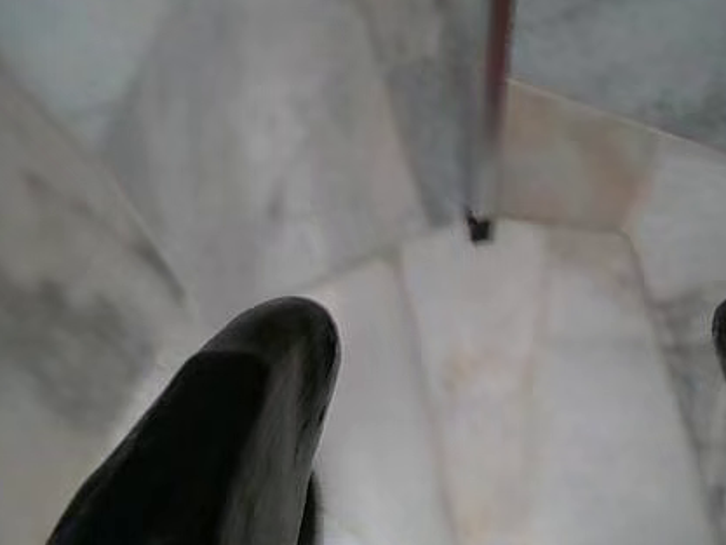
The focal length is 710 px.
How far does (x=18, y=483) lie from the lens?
24.70 inches

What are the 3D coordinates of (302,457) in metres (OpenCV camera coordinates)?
(-0.008, 0.024, 0.091)

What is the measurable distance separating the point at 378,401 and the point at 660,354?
0.882 feet

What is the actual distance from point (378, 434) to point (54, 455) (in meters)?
0.280

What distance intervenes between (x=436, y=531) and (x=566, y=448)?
0.141 meters

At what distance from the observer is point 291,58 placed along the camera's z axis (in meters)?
0.656

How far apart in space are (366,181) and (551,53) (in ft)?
0.710

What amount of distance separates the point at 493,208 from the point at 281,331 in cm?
58.0

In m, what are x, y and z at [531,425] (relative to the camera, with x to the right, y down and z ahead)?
(0.156, 0.140, 0.633)

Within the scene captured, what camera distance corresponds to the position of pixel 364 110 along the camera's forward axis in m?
0.651

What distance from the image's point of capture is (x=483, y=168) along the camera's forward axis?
1.924 feet

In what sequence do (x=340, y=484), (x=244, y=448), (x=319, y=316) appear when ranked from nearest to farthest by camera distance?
1. (x=244, y=448)
2. (x=319, y=316)
3. (x=340, y=484)

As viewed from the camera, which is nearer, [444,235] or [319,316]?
[319,316]

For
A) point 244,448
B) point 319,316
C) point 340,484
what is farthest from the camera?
point 340,484

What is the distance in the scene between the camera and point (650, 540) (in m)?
0.631

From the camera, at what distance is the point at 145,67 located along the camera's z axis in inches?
25.88

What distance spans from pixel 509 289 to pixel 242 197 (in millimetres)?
257

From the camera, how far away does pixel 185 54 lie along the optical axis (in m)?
0.658

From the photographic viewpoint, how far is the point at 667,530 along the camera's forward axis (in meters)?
0.632

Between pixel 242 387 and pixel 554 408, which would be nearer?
pixel 242 387

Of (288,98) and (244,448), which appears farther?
(288,98)

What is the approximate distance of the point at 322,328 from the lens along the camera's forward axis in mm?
96

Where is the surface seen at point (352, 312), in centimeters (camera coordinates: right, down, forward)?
(-0.8, 3.6, 63.7)
